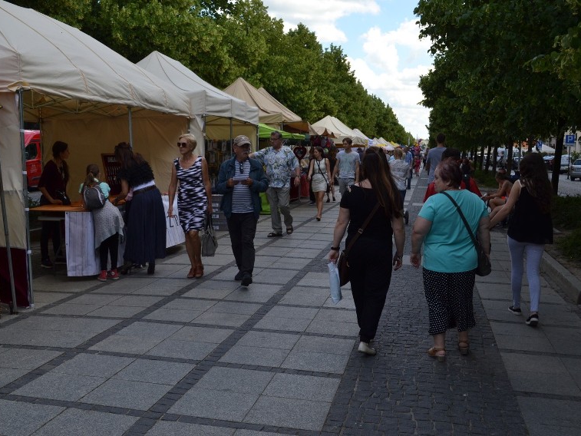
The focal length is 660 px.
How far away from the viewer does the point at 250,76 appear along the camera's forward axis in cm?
3217

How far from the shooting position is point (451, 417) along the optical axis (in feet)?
14.1

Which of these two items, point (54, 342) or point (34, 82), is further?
point (34, 82)

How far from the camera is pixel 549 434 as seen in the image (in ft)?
13.4

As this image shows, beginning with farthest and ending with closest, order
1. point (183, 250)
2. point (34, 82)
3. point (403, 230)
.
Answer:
point (183, 250) → point (34, 82) → point (403, 230)

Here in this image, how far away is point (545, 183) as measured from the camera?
21.6 feet

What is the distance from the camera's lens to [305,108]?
4064 cm

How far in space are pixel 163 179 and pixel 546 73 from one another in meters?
7.18

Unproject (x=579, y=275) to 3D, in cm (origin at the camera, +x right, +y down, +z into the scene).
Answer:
(379, 75, 875)

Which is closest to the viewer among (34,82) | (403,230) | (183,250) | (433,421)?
(433,421)

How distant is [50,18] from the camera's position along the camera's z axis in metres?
9.29

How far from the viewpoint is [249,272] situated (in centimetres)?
819

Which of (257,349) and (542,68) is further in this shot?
(542,68)

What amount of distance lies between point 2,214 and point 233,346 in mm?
2977

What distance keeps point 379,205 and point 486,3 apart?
283 inches

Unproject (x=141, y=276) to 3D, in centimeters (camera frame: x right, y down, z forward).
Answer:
(-201, 79, 892)

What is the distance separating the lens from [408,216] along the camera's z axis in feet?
51.4

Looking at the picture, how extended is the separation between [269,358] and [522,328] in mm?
2725

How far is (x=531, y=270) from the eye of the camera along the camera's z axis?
22.0 ft

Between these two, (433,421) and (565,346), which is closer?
(433,421)

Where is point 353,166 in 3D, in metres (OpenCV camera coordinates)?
(1.48, -1.22, 15.59)

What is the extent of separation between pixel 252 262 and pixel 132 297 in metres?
1.55

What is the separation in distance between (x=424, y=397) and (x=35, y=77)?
518 cm
